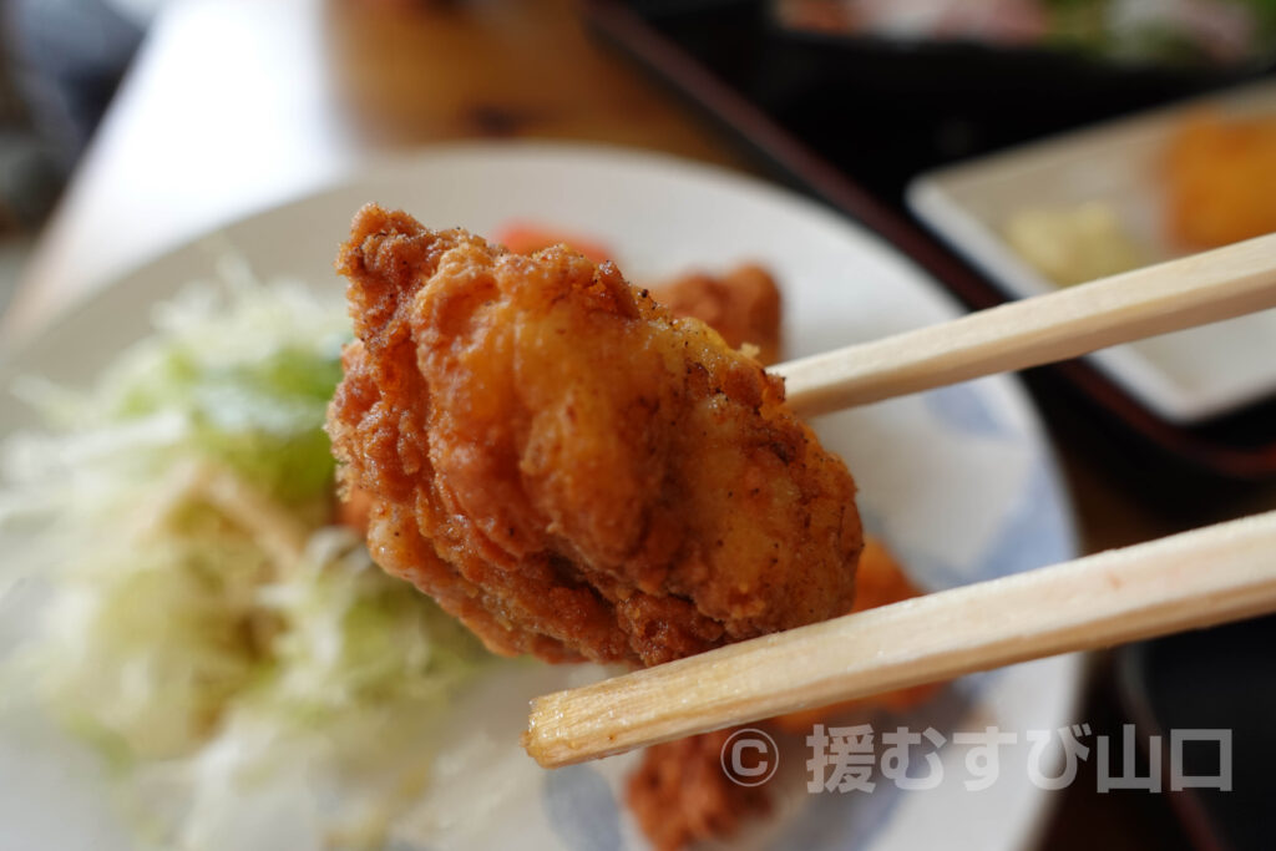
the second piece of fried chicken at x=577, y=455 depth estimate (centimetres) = 9.2
